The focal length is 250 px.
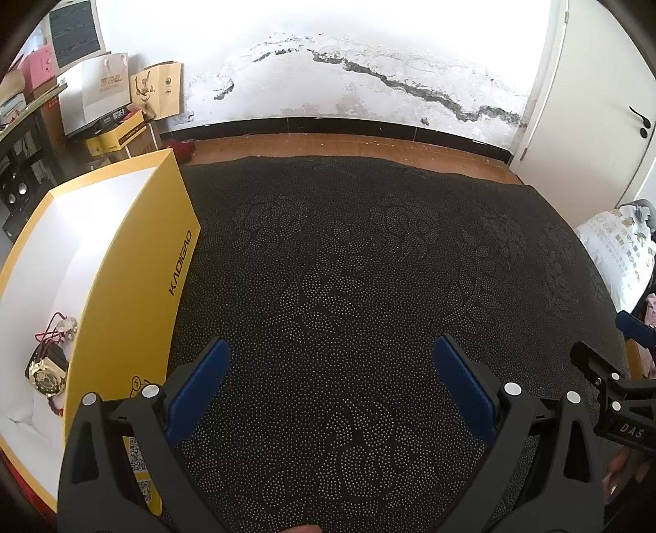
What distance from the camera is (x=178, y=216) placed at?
20.9 cm

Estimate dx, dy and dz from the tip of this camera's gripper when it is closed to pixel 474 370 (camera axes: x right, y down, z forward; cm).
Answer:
(5.4, 0.4, -5.5)

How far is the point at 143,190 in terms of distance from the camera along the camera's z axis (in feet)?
0.479

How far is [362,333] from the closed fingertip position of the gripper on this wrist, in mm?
87

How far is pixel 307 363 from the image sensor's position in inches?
7.52

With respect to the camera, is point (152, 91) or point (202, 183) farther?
point (152, 91)

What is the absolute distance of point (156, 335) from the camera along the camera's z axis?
0.531ft

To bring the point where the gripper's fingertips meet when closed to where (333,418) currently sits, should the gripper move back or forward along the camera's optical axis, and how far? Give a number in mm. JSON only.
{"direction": "forward", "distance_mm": 35}

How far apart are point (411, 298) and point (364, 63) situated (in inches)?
55.42

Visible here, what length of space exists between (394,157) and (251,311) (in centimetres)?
131.5

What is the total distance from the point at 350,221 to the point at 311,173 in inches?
4.39

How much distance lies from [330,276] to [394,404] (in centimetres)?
13.1

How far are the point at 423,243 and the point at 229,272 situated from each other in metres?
0.215

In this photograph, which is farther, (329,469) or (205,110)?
(205,110)

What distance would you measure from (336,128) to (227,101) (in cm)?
68.9

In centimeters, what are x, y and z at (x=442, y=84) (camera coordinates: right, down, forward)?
(67.8, -108.7, 110.3)

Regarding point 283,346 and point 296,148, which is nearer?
point 283,346

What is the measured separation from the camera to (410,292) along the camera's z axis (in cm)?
23.6

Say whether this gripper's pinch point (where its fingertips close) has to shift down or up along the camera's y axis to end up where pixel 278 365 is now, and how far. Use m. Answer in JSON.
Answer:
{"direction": "down", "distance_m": 0.045}

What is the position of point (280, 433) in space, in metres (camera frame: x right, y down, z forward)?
(-0.036, 0.126, 0.155)

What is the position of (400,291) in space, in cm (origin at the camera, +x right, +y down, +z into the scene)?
(6.9, 2.4, 23.6)

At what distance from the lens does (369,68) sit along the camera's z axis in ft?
3.499

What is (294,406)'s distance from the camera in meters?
0.169

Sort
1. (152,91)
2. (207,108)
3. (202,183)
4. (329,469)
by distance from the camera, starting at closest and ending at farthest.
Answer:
(329,469)
(202,183)
(152,91)
(207,108)

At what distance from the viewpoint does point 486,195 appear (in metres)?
0.353

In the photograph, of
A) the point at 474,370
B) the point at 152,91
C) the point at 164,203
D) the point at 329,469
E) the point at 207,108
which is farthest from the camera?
the point at 207,108

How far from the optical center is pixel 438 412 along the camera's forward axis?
0.547 ft
